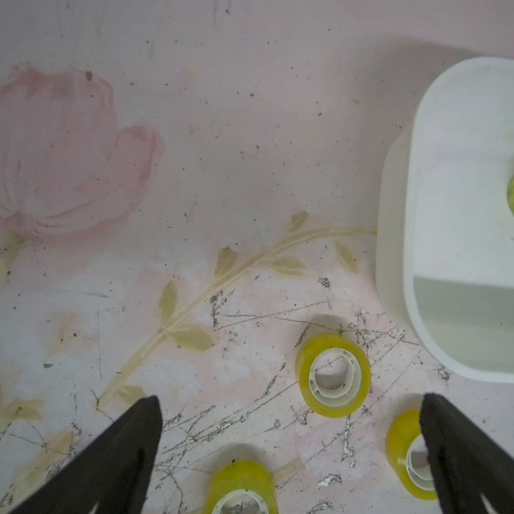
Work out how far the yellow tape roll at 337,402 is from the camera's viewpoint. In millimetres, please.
191 millimetres
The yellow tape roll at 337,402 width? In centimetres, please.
4.7 centimetres
